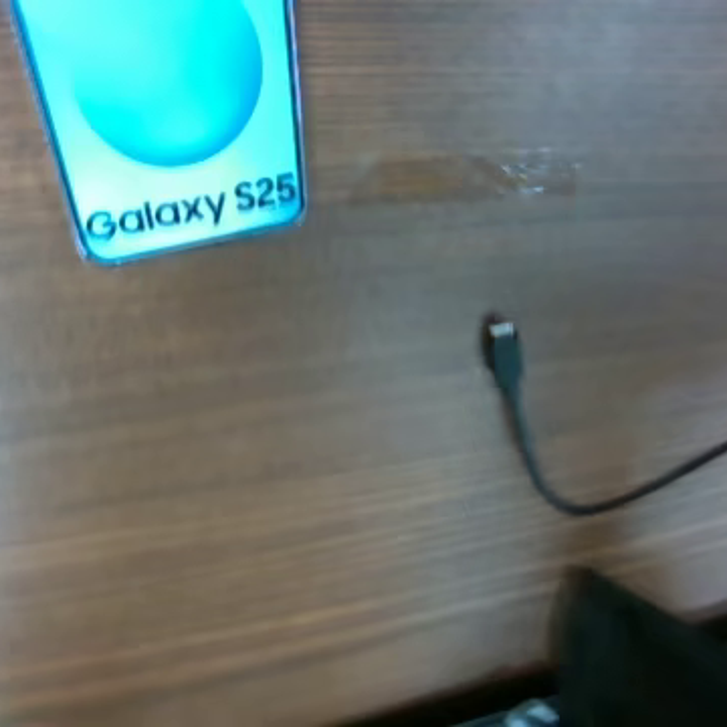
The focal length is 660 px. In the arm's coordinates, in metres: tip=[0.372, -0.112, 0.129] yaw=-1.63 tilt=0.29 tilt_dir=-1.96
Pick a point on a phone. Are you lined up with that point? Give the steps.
Phone: at (172, 122)
Where the gripper would land: (151, 259)
Offset right in the image ≈ 0.010 m
Offset up in the image ≈ 0.042 m
Image right, in the arm's axes = (cos(yaw), sin(yaw)) = (cos(-1.63), sin(-1.63)) = (-0.059, -0.998)
Image up, in the arm's axes = (-sin(yaw), cos(yaw)) = (0.998, -0.059)
Move = offset right * image right + offset up * image up = 0.010 * (-0.059, -0.998) + 0.042 * (0.998, -0.059) = (0.041, -0.012) m
Target = tip + move = (0.372, -0.112) + (0.041, -0.012) = (0.413, -0.124) m
Length of the move = sqrt(0.041^2 + (-0.012)^2) = 0.043 m
Lined up (within 0.02 m)? 0.043 >= 0.02, so no
